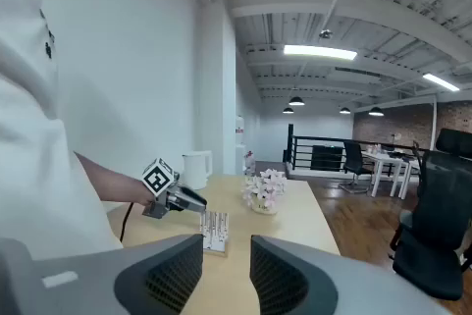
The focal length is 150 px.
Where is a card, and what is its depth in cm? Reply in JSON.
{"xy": [217, 231], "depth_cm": 43.5}
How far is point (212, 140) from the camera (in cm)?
152.1
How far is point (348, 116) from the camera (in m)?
4.740
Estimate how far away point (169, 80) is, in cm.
98.8
